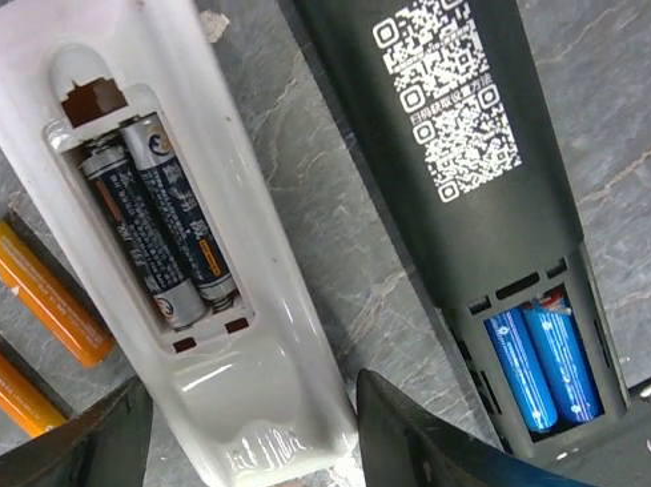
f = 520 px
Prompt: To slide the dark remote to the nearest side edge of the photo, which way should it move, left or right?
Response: right

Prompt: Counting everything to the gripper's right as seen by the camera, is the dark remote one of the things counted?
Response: yes

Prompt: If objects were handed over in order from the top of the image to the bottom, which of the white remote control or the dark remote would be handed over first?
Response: the dark remote

